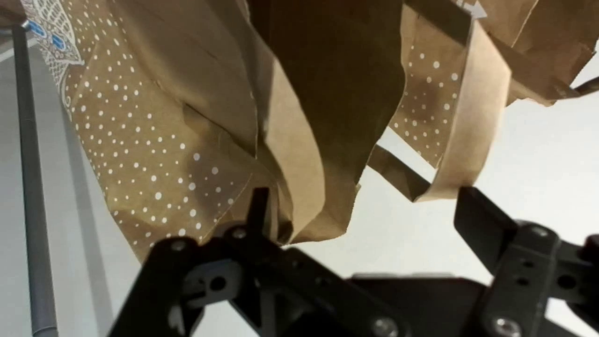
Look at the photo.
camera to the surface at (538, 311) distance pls 0.073 m
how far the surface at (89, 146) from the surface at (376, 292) 0.283 m
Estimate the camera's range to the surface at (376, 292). 0.090 m
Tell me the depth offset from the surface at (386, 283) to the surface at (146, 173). 0.176 m
